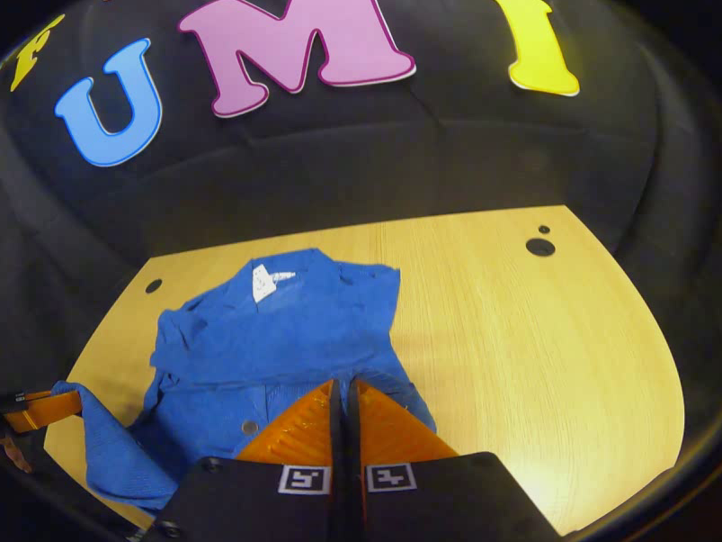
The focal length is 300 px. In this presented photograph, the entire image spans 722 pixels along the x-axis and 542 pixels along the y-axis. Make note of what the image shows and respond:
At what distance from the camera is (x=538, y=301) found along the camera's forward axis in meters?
0.355

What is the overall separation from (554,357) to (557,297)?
112 millimetres

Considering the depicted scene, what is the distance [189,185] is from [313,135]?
1.018 ft

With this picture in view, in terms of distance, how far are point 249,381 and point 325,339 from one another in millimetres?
120

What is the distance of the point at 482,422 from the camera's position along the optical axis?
249mm

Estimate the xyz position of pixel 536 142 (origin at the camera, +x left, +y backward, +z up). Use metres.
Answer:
(-0.330, -0.412, 0.266)

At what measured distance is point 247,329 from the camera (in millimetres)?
423

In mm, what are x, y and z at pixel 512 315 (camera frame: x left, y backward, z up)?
(-206, -349, -68)

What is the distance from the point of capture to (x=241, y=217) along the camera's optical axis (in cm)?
60.1

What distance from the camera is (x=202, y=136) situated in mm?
436

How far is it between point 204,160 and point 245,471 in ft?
1.961

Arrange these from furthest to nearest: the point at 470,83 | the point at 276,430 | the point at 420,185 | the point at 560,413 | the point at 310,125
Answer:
the point at 420,185, the point at 310,125, the point at 470,83, the point at 560,413, the point at 276,430

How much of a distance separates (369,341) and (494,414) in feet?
0.603

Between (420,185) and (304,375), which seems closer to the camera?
(304,375)

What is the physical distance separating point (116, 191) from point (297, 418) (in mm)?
779

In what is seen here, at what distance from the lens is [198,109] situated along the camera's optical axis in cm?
38.9

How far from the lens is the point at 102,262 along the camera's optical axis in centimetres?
65.7

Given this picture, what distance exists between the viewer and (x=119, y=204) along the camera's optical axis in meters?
0.547

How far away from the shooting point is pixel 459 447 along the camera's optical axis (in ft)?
0.762

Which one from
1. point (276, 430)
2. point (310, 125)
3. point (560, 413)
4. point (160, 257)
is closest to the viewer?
point (276, 430)

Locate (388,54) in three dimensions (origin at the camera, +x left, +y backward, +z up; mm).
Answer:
(-51, -317, 369)

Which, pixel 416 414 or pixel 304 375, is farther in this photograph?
pixel 304 375

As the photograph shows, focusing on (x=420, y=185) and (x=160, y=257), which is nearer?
(x=420, y=185)
